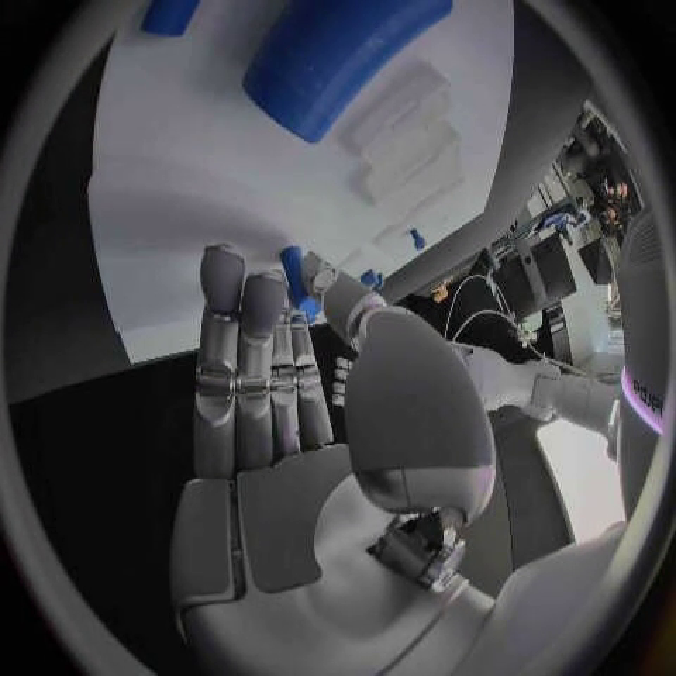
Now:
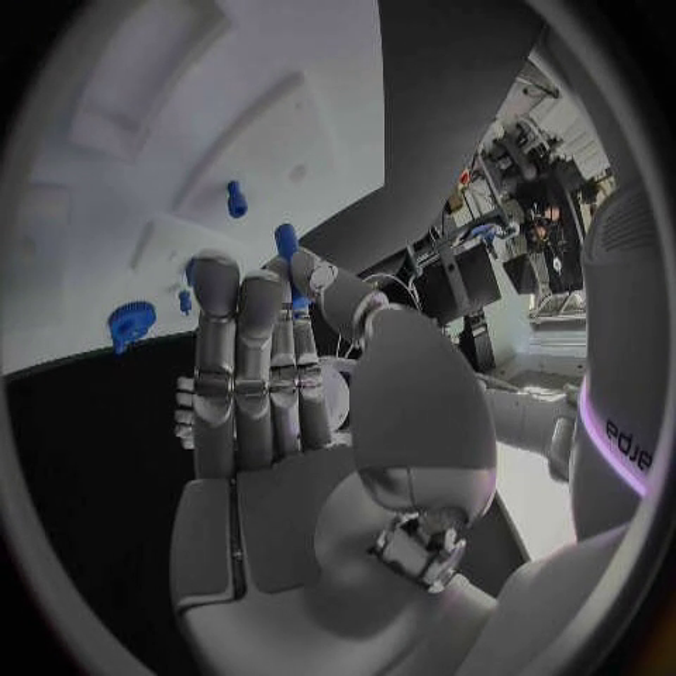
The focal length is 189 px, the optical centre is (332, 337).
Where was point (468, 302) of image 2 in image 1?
[545, 295]
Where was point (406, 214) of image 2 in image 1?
[492, 224]
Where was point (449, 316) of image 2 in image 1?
[527, 310]
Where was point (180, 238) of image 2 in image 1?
[367, 254]
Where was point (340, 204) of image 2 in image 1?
[454, 228]
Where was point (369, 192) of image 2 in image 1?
[473, 217]
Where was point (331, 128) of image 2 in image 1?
[466, 192]
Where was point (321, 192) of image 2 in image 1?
[448, 223]
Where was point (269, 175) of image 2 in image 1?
[429, 219]
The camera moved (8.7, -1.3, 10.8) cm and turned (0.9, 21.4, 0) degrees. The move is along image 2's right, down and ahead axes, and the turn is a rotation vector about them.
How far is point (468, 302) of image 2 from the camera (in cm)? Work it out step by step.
Same point in image 1: (545, 295)
Lens distortion: too large to triangulate
Estimated depth ≈ 94.3 cm
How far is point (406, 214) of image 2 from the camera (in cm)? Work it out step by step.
Same point in image 1: (492, 224)
Lens distortion: too large to triangulate
Estimated depth ≈ 32.0 cm
